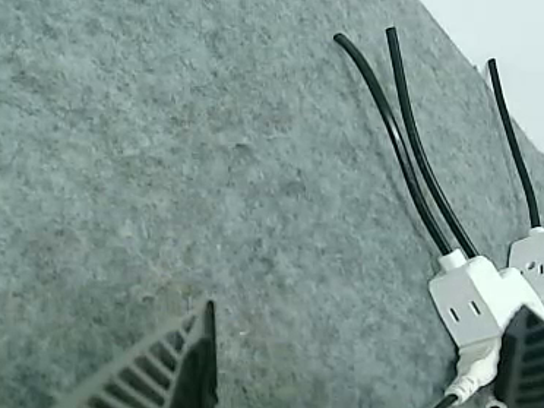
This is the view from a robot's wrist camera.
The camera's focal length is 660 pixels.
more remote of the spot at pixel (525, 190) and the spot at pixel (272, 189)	spot at pixel (525, 190)
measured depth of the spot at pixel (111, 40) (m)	0.23
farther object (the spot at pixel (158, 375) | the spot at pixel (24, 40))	spot at pixel (24, 40)
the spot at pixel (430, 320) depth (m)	0.30
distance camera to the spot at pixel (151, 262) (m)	0.21
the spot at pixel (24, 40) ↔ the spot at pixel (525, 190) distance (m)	0.32
